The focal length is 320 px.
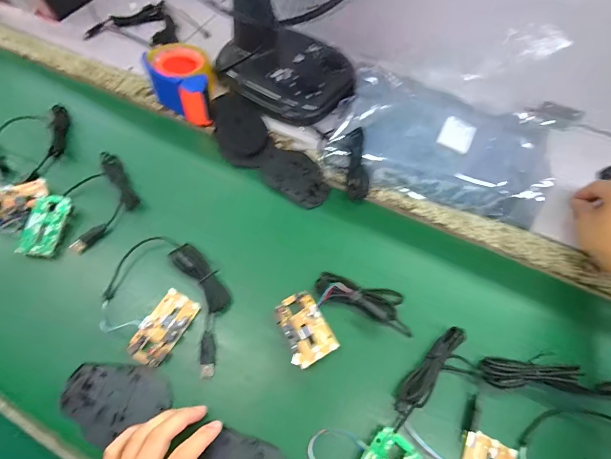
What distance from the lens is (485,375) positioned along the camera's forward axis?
0.34 m

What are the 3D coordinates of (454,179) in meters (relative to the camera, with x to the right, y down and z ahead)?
(0.201, -0.068, 0.438)

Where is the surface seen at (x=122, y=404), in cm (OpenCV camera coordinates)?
(-19.1, 18.1, 33.8)

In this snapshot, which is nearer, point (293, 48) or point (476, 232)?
point (476, 232)

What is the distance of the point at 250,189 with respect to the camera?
669 mm

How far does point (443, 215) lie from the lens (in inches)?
17.40

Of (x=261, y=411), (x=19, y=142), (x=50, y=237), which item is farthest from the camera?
(x=19, y=142)

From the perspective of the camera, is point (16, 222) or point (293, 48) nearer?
point (16, 222)

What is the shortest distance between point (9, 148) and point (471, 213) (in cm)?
69.8

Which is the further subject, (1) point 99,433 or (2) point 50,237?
(2) point 50,237

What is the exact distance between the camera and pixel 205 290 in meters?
0.39

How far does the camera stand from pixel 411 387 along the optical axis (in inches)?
13.18

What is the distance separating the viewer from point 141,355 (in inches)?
14.18

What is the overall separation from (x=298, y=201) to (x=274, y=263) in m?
0.27

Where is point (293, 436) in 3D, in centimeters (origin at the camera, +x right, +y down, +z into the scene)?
(-1.4, 22.7, 35.7)

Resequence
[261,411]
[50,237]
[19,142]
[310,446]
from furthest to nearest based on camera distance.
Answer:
[19,142] > [50,237] > [261,411] > [310,446]

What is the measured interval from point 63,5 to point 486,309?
945mm

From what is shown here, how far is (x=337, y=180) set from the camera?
0.46 meters

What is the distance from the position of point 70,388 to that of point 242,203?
0.41 meters

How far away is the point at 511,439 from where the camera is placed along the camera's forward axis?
1.075 feet

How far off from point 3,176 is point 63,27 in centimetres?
35.2

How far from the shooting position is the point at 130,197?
441 mm

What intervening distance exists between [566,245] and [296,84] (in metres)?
0.44
